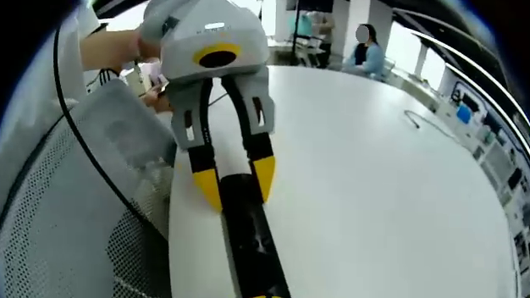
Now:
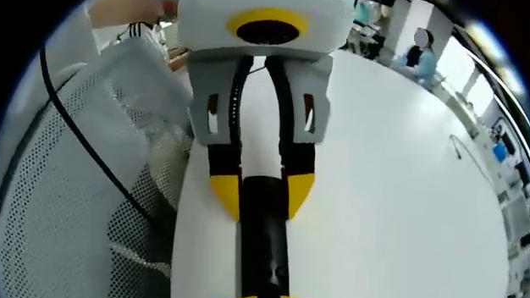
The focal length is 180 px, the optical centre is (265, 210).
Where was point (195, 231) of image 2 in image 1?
[185, 230]
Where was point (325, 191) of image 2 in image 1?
[292, 177]
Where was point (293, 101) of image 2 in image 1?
[245, 104]
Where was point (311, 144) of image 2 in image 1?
[265, 133]
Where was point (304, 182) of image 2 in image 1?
[267, 164]
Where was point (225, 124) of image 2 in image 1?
[199, 130]
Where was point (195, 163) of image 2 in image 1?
[178, 174]
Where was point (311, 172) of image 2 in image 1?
[271, 155]
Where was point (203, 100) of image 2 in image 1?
[181, 114]
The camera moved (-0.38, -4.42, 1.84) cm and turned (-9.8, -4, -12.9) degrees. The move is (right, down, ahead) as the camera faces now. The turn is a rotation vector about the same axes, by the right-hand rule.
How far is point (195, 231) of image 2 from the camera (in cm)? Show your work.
Match in image 1: (185, 230)
Lens distortion: too large to triangulate
Estimated depth ≈ 15.2 cm
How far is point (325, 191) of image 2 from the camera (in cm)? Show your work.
Match in image 1: (292, 177)
Lens distortion: small
Without the rotation = (292, 177) rotated by (9.8, 4, 12.9) degrees = (317, 152)
Parallax in y = 152 − 191 = -39 px
Pixels from centre = 152 − 210 = -58 px
Depth = (focal length × move down − pixels from centre × move ahead) / parallax = (180 × (-4.42) − (-58) × 1.84) / (-39) = (-795.6 − (-106.72)) / (-39) = -688.88 / (-39) = 17.7 cm
